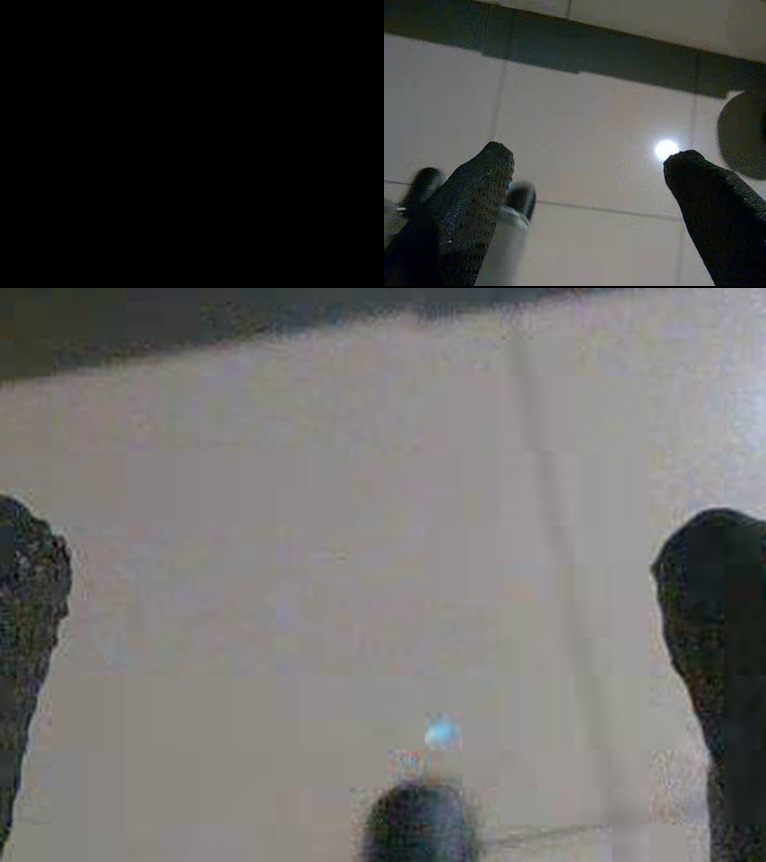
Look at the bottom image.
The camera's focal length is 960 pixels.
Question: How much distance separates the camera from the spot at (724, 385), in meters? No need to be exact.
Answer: about 0.69 meters

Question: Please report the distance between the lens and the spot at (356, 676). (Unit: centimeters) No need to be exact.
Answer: about 66 centimeters

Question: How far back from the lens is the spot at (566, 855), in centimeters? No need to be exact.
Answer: about 66 centimeters

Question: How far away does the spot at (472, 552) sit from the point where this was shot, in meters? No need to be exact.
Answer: about 0.67 meters

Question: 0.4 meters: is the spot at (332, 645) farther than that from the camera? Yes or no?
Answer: yes

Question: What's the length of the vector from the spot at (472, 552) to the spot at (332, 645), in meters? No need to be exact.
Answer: about 0.12 meters

